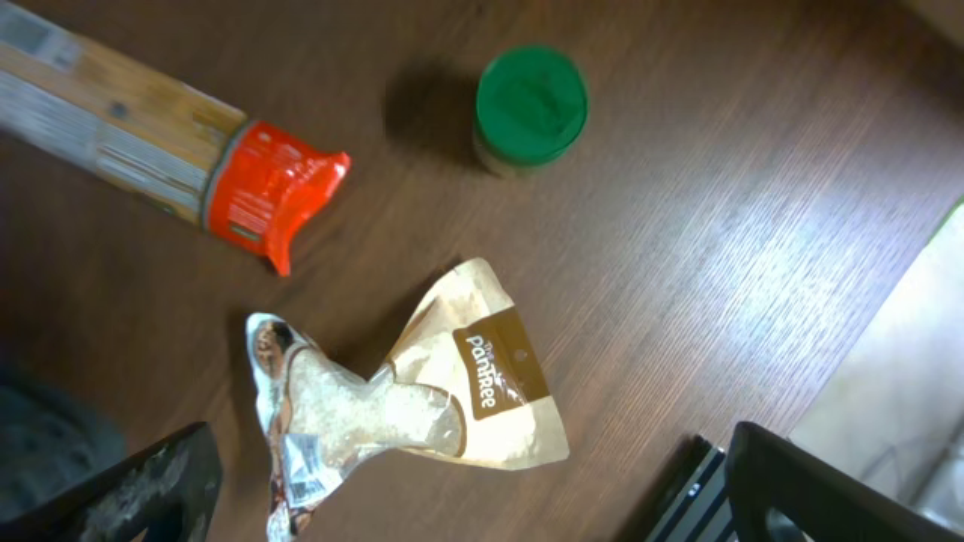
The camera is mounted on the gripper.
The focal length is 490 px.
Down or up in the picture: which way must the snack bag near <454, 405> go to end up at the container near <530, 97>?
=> up
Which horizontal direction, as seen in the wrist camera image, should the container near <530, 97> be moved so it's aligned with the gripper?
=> left
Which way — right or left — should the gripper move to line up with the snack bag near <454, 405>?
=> left
